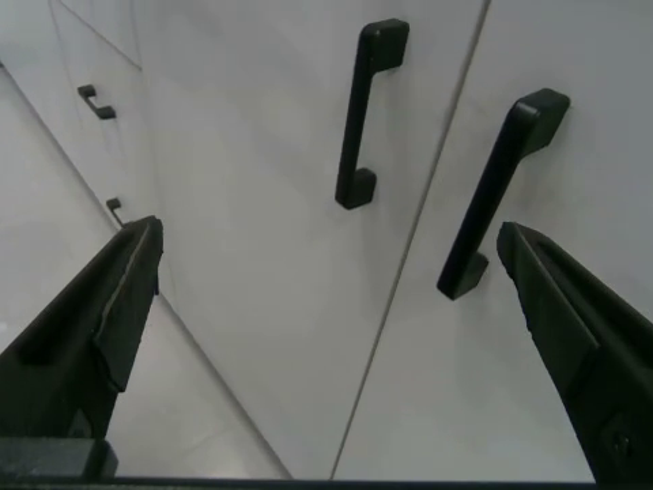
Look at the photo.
### Please tell me the depth of the spot at <290, 146> as seen from the camera.
1) 20.2 cm 2) 12.7 cm 3) 51.0 cm 4) 32.1 cm
4

### the spot at <34, 172> or the spot at <395, 245> nearer to camera
1) the spot at <34, 172> 2) the spot at <395, 245>
2

### Determine whether the spot at <498, 183> or the spot at <558, 289> is closer to the camera.
1) the spot at <558, 289> 2) the spot at <498, 183>
1

### Camera-to-spot at <459, 298> range?
1) 42.1 cm 2) 70.7 cm 3) 118.8 cm 4) 25.1 cm
4

### Say the depth of the spot at <216, 98>.
1) 144.3 cm 2) 281.4 cm 3) 74.0 cm 4) 37.9 cm
4

### How long would a straight line from the spot at <395, 245> to the spot at <290, 146> be?
1) 2.8 cm 2) 5.5 cm 3) 11.0 cm 4) 21.9 cm
3

